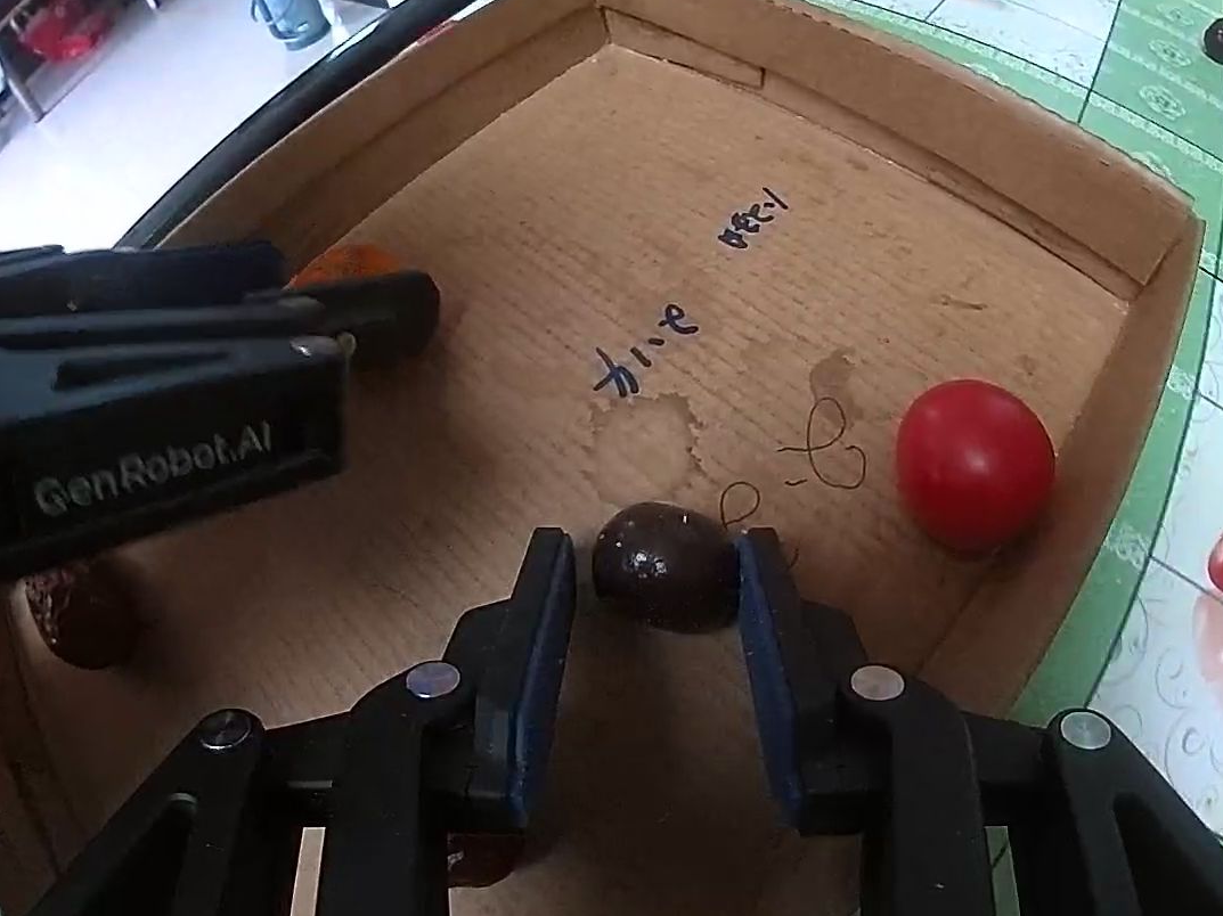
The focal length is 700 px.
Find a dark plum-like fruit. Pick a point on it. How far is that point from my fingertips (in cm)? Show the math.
Where the fingertips would meet: pixel (654, 560), depth ≈ 12.9 cm
Dark plum-like fruit: pixel (663, 561), depth ≈ 11.1 cm
Ahead = object depth - fingertip depth = 11.1 - 12.9 = -1.8 cm
Right of the fingertips ≈ 0.1 cm
Down from the fingertips ≈ -0.5 cm
Total distance = sqrt(ahead^2 + right^2 + down^2) = sqrt((-1.8)^2 + 0.1^2 + (-0.5)^2) = 1.9 cm
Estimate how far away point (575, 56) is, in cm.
22.2
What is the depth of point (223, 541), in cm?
14.4
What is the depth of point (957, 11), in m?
0.231
